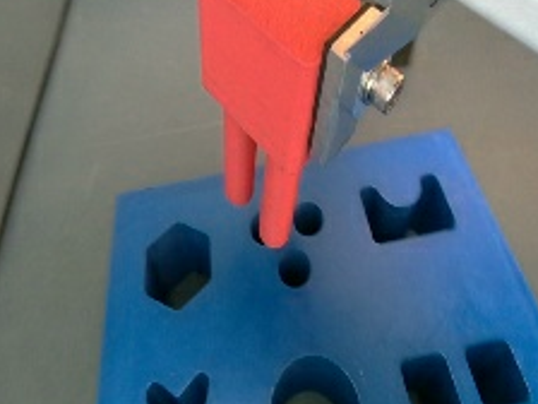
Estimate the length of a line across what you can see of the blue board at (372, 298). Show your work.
True size ~ 23.0 cm
Endpoints: (109, 298), (531, 298)
Size in the image = 531 - 109 = 422 px
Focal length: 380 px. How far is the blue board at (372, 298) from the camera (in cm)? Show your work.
Depth = focal length * true size / size in the image = 380 * 23.0 / 422 = 20.7 cm
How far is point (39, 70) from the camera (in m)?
0.389
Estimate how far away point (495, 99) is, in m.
0.332
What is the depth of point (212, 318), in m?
0.205
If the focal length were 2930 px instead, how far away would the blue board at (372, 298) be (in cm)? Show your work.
Depth = focal length * true size / size in the image = 2930 * 23.0 / 422 = 159.7 cm
